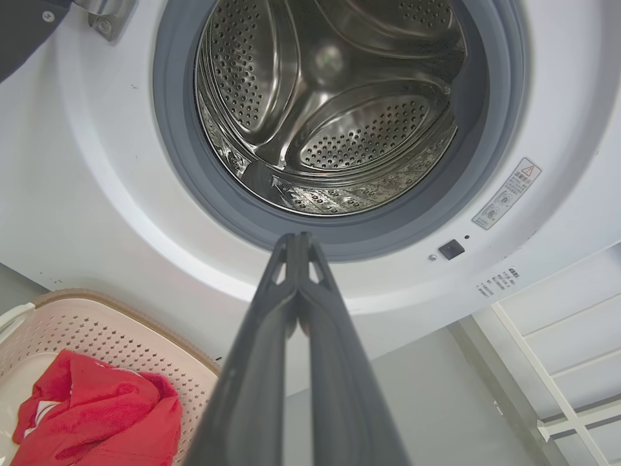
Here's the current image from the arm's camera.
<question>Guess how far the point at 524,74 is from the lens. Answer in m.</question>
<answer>0.27 metres.</answer>
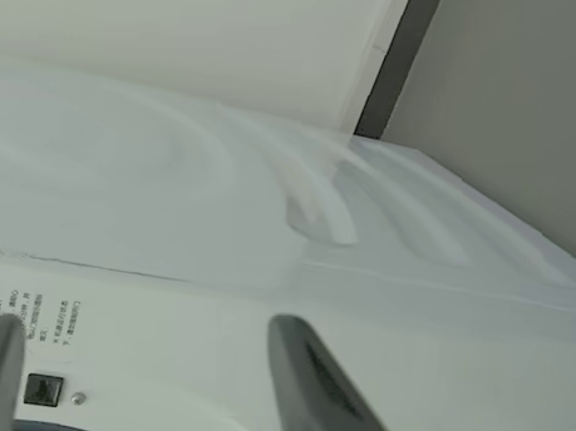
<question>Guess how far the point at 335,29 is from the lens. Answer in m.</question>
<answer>0.96 metres.</answer>
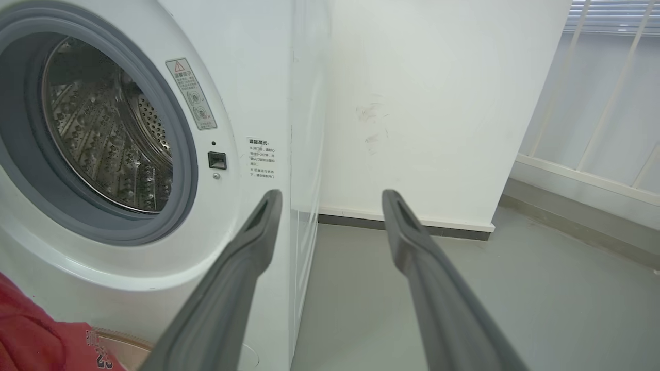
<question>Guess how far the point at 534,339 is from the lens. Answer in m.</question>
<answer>0.65 metres.</answer>
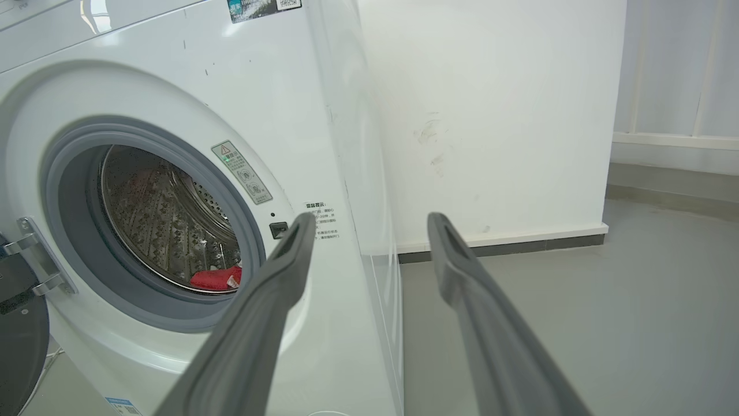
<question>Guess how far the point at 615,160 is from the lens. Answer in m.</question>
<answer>1.41 metres.</answer>
